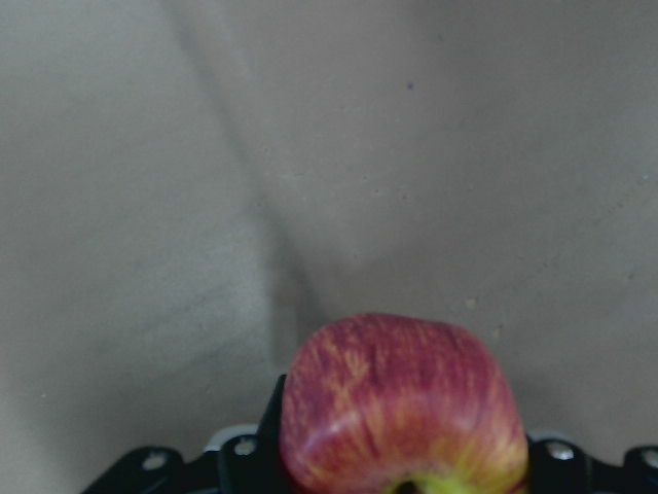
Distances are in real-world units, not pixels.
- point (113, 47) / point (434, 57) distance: 4.1 in
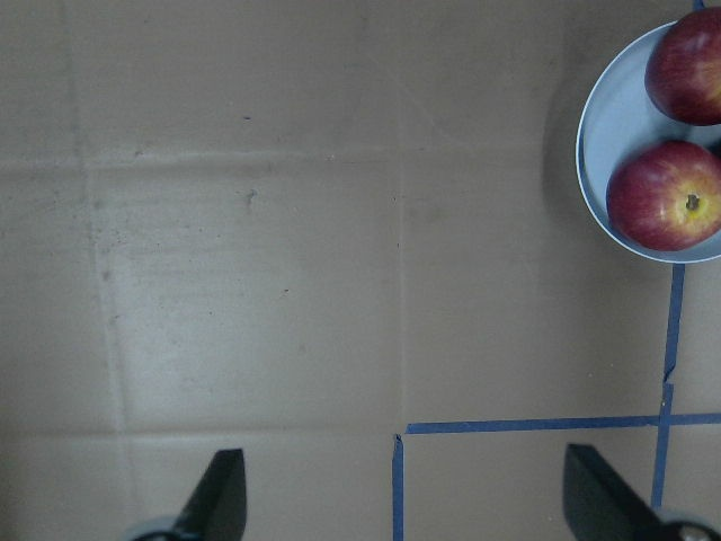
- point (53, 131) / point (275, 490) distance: 14.0 in
